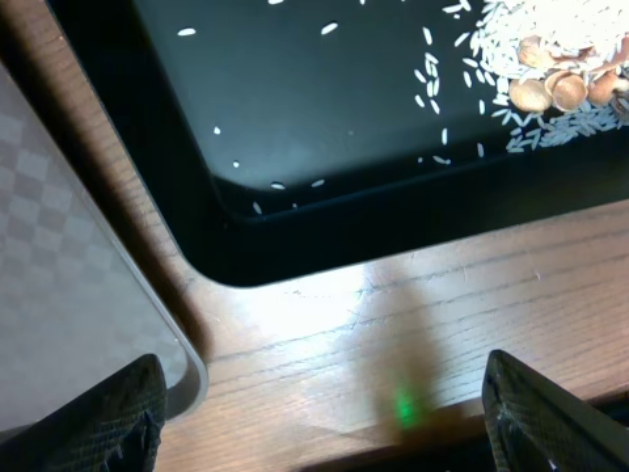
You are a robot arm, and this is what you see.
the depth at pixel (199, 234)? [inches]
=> Pixel (199, 234) has a depth from the camera of 7.1 inches.
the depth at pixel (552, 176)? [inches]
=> Pixel (552, 176) has a depth from the camera of 7.0 inches.
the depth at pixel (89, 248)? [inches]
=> Pixel (89, 248) has a depth from the camera of 8.5 inches.
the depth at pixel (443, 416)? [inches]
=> Pixel (443, 416) has a depth from the camera of 11.7 inches.
